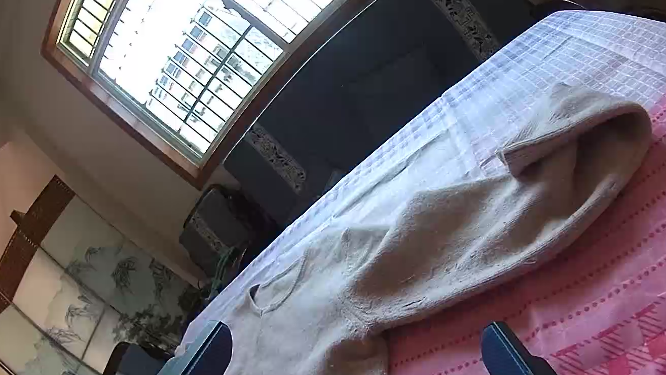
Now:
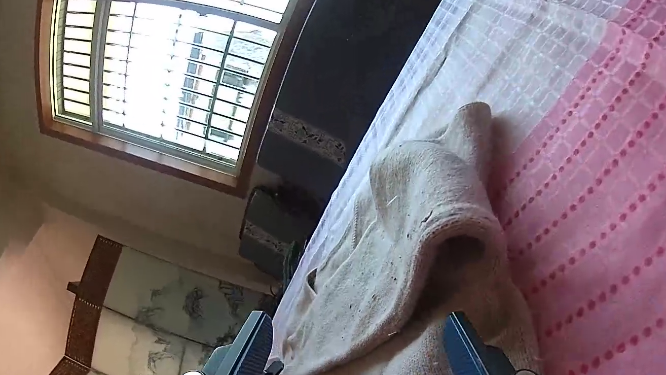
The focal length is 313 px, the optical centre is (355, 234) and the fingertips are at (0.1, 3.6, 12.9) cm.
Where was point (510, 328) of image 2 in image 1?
[374, 359]
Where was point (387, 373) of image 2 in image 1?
[302, 367]
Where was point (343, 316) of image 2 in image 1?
[277, 329]
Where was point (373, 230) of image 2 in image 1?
[313, 277]
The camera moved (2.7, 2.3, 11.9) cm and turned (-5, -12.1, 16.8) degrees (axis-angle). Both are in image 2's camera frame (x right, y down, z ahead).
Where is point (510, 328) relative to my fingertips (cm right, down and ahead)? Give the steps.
In image 1: (374, 359)
Lens distortion: too large to triangulate
Depth ≈ 11.3 cm
Right of the camera ≈ 6.4 cm
Down from the camera ≈ 3.9 cm
From the fingertips = (right, down, depth) − fingertips = (6.4, 3.9, 11.3) − (0.1, 3.6, 12.9) = (6.3, 0.3, -1.6) cm
Between the fingers? no
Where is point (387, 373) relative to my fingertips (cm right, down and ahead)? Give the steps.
In image 1: (302, 367)
Lens distortion: too large to triangulate
Depth ≈ 18.1 cm
Right of the camera ≈ 2.0 cm
Down from the camera ≈ 8.7 cm
From the fingertips = (right, down, depth) − fingertips = (2.0, 8.7, 18.1) − (0.1, 3.6, 12.9) = (1.9, 5.1, 5.2) cm
Between the fingers? no
